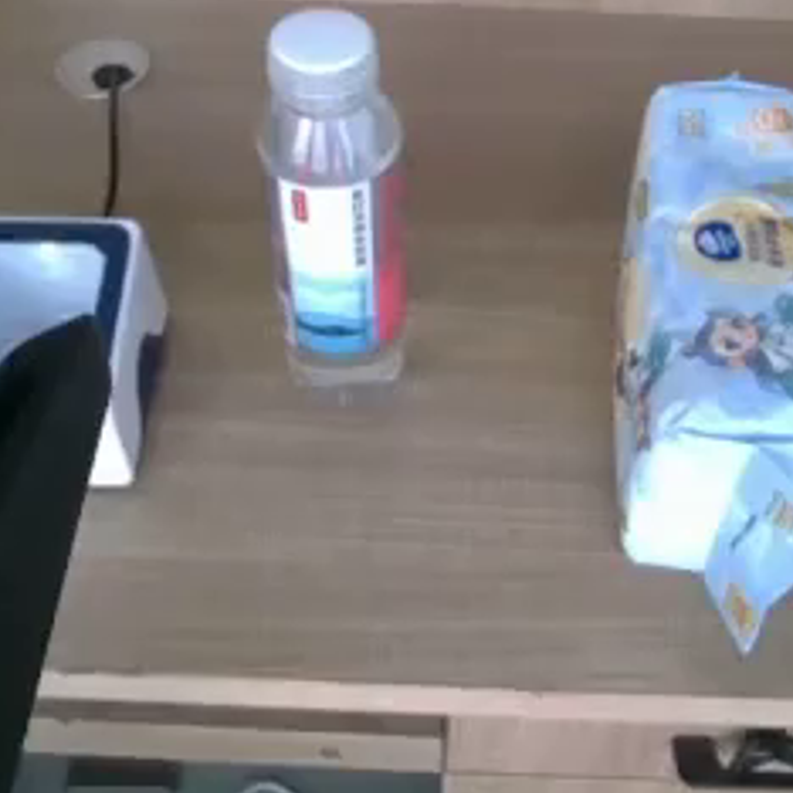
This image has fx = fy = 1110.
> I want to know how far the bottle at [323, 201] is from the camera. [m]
Approximately 0.429 m.
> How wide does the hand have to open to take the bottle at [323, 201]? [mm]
Approximately 52 mm.
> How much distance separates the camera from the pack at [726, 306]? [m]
Approximately 0.483 m.
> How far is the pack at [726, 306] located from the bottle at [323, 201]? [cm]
Approximately 18.1 cm.
